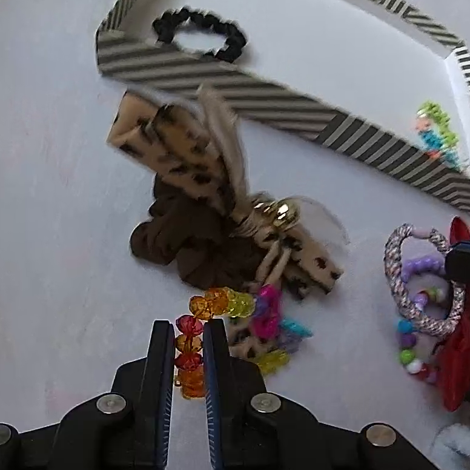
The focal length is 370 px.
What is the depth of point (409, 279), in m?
0.206
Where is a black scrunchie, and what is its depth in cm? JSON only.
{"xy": [164, 26], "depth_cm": 22.9}
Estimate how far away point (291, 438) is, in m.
0.067
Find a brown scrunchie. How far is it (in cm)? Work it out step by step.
Location: (184, 231)
Endpoints: (150, 218), (254, 273)
Size in the image = √((254 - 150)² + (273 - 218)²) = 118 px
Real size ≈ 5.2 cm
Distance = focal length × real size / size in the image = 370 × 5.2 / 118 = 16.3 cm
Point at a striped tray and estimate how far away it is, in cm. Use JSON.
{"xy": [123, 56], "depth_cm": 19.8}
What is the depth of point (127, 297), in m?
0.172
